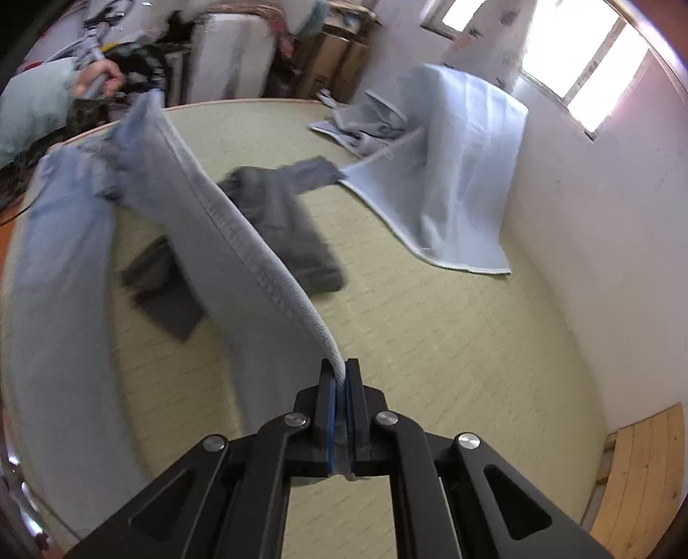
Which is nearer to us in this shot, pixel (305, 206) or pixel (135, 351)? Pixel (135, 351).
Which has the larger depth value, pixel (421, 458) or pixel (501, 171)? Pixel (501, 171).
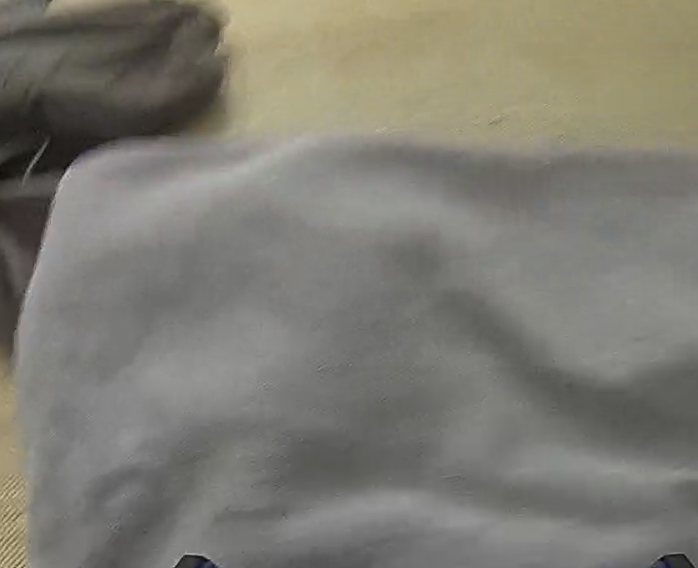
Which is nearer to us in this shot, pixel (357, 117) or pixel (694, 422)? Pixel (694, 422).
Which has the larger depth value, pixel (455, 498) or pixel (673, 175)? Pixel (673, 175).
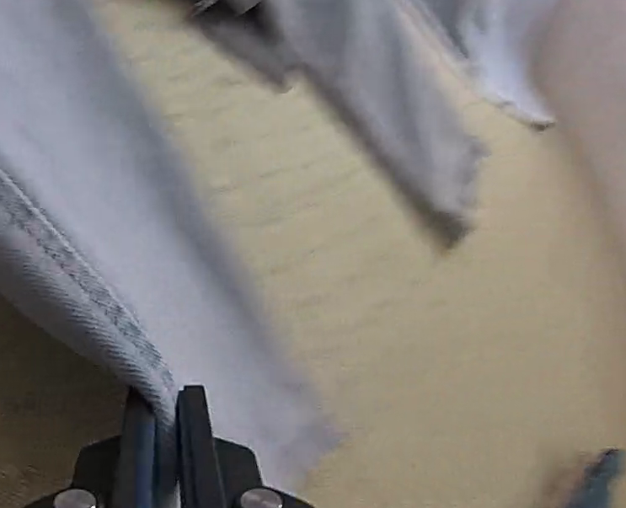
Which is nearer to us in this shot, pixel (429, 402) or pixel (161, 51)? Pixel (161, 51).
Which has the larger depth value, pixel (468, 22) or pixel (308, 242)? Pixel (468, 22).
